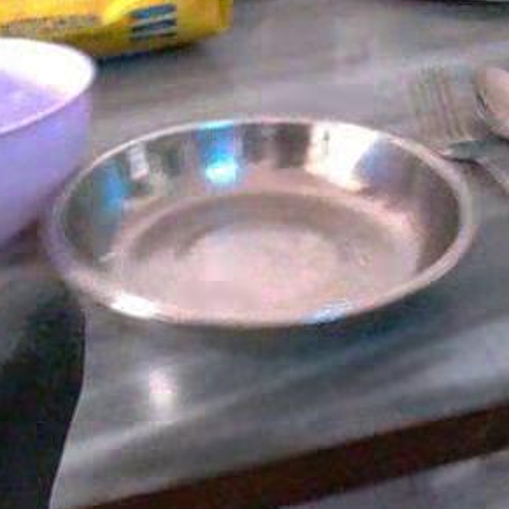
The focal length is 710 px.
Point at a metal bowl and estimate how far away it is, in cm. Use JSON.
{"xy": [244, 223], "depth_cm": 29.3}
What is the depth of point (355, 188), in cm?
30.0
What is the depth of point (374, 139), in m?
0.302
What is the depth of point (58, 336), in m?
0.090
